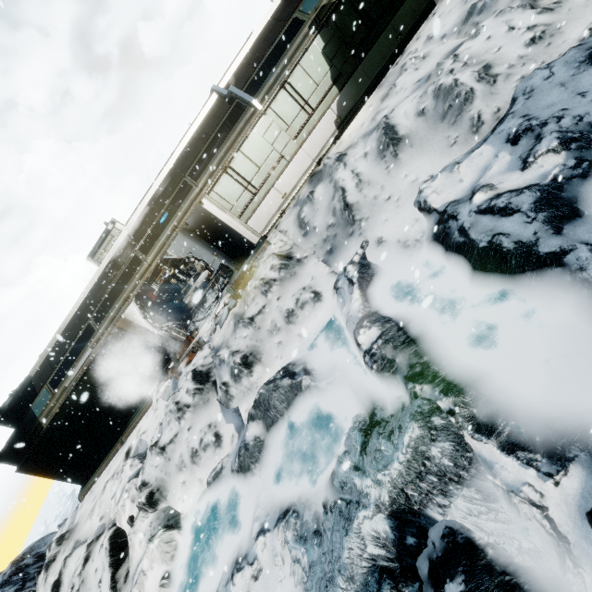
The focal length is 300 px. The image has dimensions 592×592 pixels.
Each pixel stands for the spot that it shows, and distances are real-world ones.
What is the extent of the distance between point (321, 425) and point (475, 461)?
129 inches

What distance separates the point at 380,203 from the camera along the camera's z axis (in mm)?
8000

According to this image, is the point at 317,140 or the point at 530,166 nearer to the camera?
the point at 530,166

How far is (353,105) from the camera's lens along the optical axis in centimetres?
1151

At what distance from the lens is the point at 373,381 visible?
19.1 ft

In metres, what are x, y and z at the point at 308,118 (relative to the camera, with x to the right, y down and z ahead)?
(0.47, -6.70, 11.20)

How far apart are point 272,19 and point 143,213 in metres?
9.57

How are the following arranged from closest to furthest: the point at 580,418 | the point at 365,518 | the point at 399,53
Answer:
the point at 580,418 → the point at 365,518 → the point at 399,53

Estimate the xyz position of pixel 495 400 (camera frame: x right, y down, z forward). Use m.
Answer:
(2.69, 1.41, 4.00)

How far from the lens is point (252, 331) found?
9148 millimetres

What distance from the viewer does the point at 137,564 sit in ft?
26.2

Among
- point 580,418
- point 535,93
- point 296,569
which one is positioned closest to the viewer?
point 580,418

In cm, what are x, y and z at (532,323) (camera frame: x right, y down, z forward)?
(340, 39, 426)

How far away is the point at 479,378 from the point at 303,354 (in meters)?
4.33

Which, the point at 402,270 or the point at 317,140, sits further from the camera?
the point at 317,140

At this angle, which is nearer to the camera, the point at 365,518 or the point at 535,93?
the point at 365,518

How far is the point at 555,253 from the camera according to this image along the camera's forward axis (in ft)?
13.7

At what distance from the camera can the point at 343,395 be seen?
6.18 meters

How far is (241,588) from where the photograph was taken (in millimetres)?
5348

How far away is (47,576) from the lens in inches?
425

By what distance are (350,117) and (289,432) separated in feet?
37.6

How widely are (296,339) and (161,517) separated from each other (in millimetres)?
6332

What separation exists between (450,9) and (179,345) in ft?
52.1
